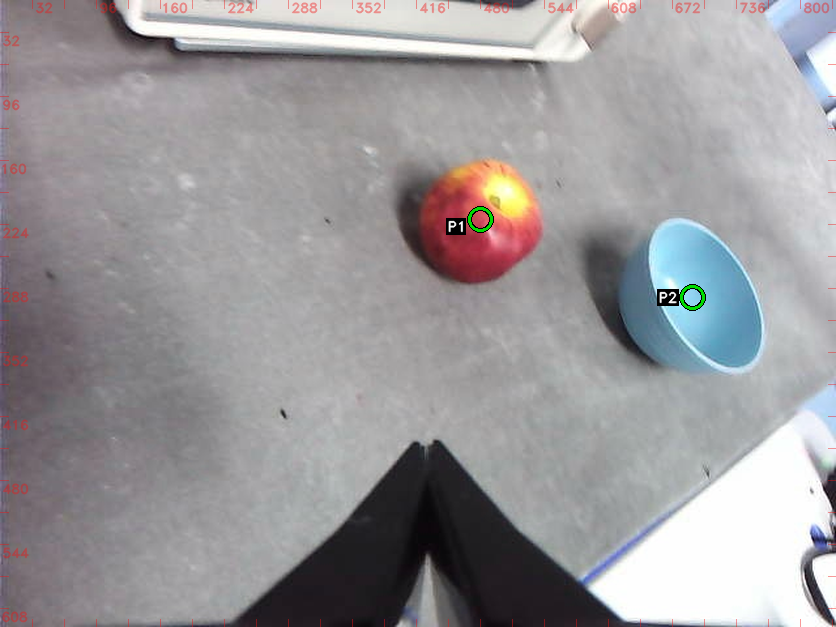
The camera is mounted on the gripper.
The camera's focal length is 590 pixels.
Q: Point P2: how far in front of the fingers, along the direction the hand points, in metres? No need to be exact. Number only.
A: 0.36
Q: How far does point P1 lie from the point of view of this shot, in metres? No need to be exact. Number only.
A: 0.36
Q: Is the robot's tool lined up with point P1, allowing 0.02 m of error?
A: no
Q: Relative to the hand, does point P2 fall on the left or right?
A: right
